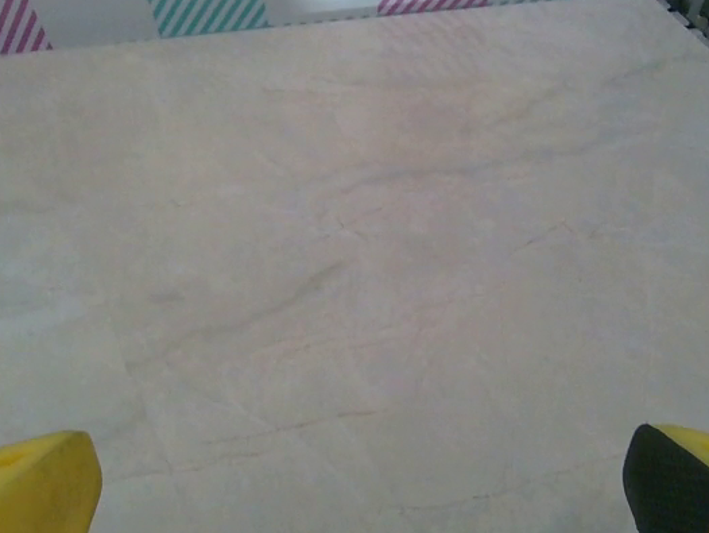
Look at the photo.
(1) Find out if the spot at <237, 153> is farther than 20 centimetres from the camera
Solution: Yes.
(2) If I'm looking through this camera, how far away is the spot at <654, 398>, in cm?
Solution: 18.0 centimetres.
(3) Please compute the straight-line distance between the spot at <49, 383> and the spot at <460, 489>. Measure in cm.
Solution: 15.5 centimetres.
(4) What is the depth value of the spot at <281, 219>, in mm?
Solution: 251 millimetres.
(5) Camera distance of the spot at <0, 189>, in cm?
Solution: 28.4 centimetres.
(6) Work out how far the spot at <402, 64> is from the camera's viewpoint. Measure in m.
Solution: 0.342 metres.
